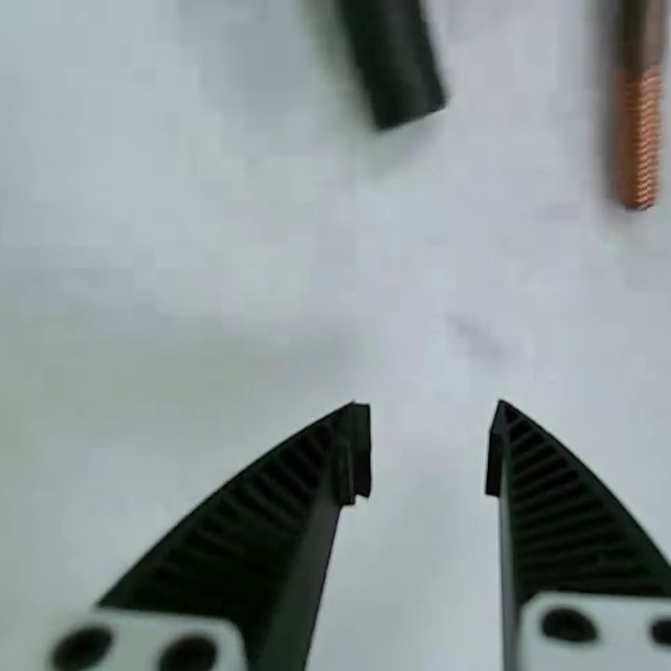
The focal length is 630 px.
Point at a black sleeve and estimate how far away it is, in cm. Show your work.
Pixel: (390, 63)
Edge pixels: (354, 67), (432, 45)
Size in pixels = √((432 − 354)² + (67 − 45)²) = 81 px
Real size ≈ 1.8 cm
Depth = focal length × real size ÷ size in pixels = 630 × 1.8 ÷ 81 = 14.0 cm
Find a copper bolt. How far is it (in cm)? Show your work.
Pixel: (638, 126)
Edge pixels: (612, 103), (660, 105)
Size in pixels = √((660 − 612)² + (105 − 103)²) = 48 px
Real size ≈ 1.1 cm
Depth = focal length × real size ÷ size in pixels = 630 × 1.1 ÷ 48 = 14.4 cm
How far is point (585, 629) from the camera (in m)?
0.075
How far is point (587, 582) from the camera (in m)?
0.083
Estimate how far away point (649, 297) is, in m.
0.164
